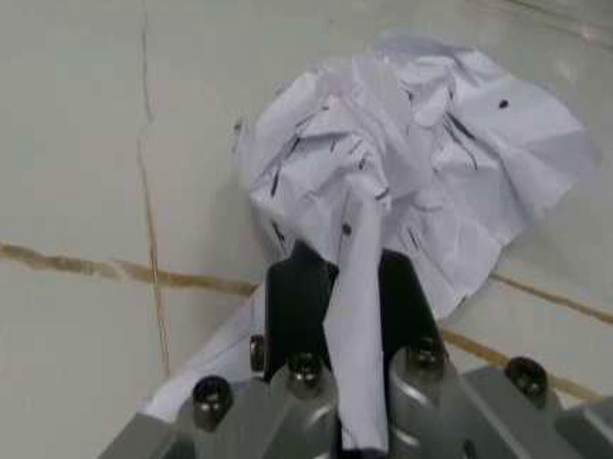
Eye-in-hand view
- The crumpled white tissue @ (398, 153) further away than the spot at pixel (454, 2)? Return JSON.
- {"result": false}
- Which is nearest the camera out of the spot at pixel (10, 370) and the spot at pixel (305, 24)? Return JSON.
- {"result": "spot at pixel (10, 370)"}
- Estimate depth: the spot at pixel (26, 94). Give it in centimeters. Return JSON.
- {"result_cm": 19.0}
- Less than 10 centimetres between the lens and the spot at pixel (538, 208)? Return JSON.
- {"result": false}
